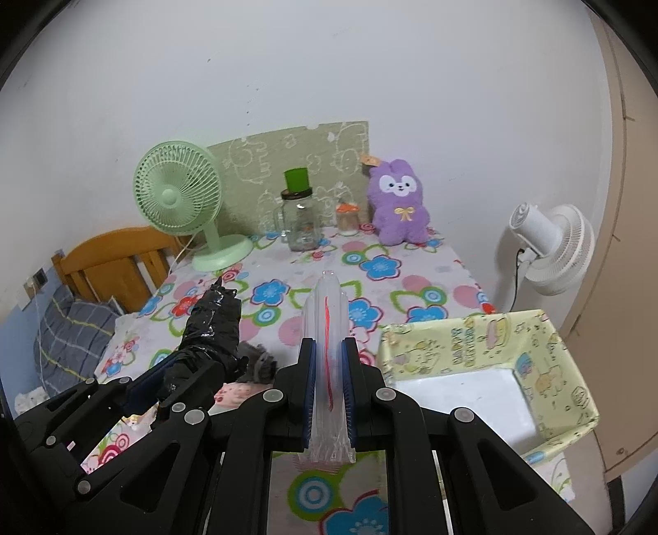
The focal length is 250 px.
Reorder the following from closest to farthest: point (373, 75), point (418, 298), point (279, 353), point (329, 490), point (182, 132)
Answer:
point (329, 490) < point (279, 353) < point (418, 298) < point (373, 75) < point (182, 132)

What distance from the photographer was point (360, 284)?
0.454 m

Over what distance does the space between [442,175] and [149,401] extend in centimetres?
74.2

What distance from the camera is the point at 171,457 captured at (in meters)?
0.050

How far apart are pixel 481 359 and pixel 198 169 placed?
0.546 m

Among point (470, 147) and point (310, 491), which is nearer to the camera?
point (310, 491)

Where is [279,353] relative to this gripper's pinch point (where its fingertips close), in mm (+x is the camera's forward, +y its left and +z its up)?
(215, 68, -63)

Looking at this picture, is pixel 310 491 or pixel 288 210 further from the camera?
pixel 288 210

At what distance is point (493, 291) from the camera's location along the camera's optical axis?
82.1cm

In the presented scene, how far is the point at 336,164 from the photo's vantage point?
1.979ft

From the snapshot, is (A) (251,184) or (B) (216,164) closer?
(B) (216,164)

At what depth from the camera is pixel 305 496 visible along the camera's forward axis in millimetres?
181

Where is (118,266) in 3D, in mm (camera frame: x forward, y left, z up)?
(737, 808, 62)

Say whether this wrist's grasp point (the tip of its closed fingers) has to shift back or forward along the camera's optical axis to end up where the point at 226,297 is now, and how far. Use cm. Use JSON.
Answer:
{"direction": "forward", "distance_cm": 4.2}

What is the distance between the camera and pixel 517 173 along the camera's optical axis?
565 millimetres

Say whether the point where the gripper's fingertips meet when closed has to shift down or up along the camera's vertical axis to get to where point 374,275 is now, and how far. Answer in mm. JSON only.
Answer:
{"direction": "up", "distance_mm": 50}

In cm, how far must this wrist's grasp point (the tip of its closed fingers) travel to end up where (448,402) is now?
19.8

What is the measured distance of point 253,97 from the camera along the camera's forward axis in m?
0.495

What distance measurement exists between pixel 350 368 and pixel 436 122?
2.223 ft

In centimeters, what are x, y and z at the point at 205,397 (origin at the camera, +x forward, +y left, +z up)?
(10.8, 6.1, -5.8)

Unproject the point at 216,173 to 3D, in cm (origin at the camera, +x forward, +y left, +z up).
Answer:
(43.1, 21.7, 21.4)

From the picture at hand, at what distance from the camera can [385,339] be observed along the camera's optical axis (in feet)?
0.709

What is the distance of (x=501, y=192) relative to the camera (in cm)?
60.9

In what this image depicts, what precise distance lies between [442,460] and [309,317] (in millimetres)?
105

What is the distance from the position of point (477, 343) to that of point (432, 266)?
10.74 inches

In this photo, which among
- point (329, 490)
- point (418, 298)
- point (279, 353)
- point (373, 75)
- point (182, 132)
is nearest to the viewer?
point (329, 490)

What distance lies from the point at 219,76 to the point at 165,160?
307 mm
